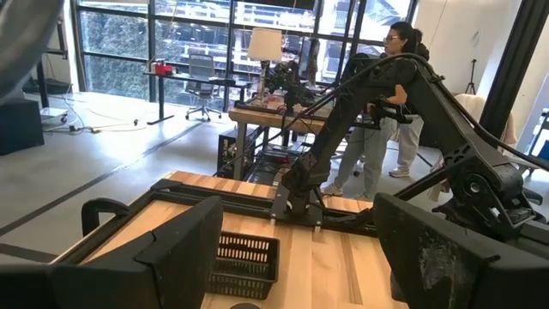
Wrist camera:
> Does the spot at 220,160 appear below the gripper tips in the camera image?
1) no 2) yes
1
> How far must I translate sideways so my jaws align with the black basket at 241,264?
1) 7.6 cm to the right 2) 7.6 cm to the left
2
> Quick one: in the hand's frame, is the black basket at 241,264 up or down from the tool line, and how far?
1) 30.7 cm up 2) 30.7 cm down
2
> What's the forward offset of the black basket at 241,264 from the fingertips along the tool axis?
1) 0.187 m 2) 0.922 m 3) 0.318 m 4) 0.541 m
3
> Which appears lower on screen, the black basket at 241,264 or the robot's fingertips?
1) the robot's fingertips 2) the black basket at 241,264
2
